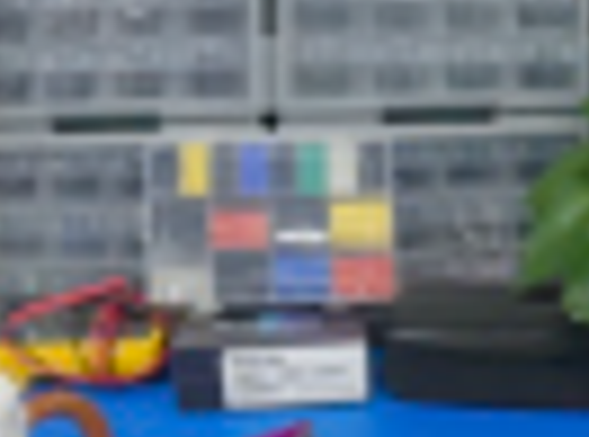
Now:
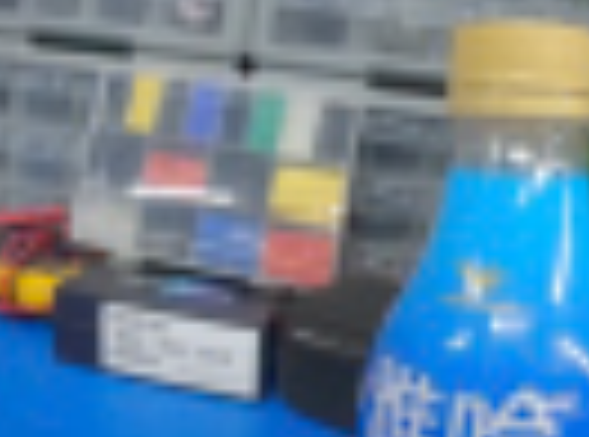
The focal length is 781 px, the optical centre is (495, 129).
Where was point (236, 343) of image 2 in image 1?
[348, 355]
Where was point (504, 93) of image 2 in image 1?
out of view
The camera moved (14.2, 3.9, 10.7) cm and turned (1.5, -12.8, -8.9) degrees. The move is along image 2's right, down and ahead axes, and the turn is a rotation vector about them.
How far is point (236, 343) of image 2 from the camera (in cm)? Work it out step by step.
Match in image 1: (348, 355)
Lens distortion: too large to triangulate
Depth by eye ≈ 43.3 cm
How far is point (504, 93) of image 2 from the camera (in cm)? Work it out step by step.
Match in image 1: out of view, so can't triangulate
Depth by eye ≈ 11.4 cm
